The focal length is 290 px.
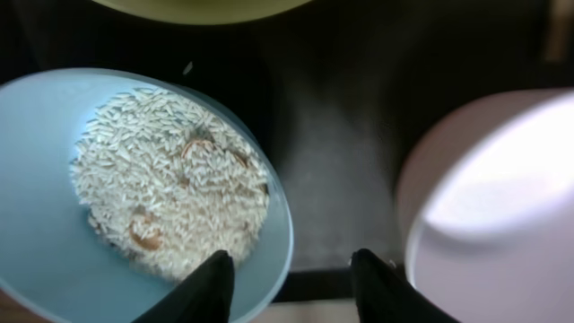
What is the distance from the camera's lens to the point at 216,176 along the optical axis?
133 mm

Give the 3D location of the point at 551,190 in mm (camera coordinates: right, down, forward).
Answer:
(129, 14, 142)

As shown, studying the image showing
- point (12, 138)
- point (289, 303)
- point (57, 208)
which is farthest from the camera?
point (289, 303)

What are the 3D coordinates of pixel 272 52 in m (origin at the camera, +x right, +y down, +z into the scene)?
(-0.007, -0.046, 0.123)

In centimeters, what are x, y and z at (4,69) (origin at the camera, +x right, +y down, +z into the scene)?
(-12.2, -3.9, 12.4)

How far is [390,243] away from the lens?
16.7cm

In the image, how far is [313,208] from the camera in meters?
0.155

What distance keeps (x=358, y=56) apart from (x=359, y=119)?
1.10 inches

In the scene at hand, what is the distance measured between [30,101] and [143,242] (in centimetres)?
7.6

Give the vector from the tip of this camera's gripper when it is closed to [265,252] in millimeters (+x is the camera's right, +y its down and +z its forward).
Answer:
(-10, 8, 39)

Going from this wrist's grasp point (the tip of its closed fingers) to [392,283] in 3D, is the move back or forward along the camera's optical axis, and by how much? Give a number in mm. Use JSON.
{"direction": "back", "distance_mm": 29}

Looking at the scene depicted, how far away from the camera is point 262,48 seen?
12.3 cm

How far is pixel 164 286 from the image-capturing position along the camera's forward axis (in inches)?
5.71

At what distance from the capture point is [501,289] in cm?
15.1

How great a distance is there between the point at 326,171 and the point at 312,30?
0.066 m

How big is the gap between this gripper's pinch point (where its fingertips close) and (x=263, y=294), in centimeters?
3.9

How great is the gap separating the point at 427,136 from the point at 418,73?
3.1cm

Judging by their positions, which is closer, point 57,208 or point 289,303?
point 57,208

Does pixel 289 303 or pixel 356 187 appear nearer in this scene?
pixel 356 187

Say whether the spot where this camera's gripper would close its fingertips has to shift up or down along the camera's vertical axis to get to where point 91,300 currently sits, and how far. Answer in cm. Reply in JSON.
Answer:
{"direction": "down", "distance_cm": 2.8}

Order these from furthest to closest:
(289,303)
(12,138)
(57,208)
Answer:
(289,303)
(57,208)
(12,138)

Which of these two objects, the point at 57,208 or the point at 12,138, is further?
the point at 57,208

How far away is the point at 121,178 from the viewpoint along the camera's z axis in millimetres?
132

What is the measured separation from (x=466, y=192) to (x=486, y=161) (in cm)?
1.8

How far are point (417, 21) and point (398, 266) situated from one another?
0.133 metres

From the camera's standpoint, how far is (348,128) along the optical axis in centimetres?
13.8

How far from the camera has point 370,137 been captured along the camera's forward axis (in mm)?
140
